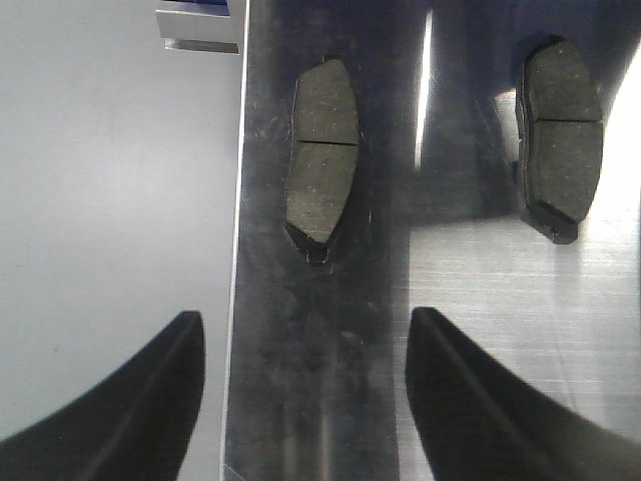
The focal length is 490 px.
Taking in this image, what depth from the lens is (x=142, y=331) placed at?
39.16 inches

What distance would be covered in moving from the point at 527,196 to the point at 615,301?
6.4cm

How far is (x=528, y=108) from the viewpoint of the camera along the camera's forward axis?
0.27 metres

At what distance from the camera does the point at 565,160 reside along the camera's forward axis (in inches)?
9.90

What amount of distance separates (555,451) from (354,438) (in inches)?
7.04

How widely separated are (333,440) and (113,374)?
6.41 inches

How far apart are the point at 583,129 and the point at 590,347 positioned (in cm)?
10.9

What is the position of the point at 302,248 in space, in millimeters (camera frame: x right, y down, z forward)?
(-3, 15, 246)

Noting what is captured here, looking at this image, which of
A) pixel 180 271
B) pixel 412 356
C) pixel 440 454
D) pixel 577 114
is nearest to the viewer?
pixel 440 454

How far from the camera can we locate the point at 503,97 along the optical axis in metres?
0.27

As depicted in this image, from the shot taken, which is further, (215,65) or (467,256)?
(215,65)

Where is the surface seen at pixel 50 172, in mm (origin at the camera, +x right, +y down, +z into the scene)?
(-572, -99, 1097)

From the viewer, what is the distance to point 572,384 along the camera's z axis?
9.12 inches

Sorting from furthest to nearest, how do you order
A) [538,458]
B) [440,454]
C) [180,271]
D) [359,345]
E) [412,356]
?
1. [180,271]
2. [359,345]
3. [412,356]
4. [440,454]
5. [538,458]

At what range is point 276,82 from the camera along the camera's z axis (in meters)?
0.27

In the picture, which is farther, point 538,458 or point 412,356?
point 412,356

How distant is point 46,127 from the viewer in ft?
3.69

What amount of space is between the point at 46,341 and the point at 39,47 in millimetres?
686

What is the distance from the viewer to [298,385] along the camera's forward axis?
0.23 metres

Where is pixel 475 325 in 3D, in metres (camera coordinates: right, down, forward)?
(0.079, 0.051, 0.238)

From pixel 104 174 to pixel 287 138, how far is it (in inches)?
37.17

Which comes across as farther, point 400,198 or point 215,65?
point 215,65

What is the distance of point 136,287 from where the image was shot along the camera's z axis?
40.23 inches
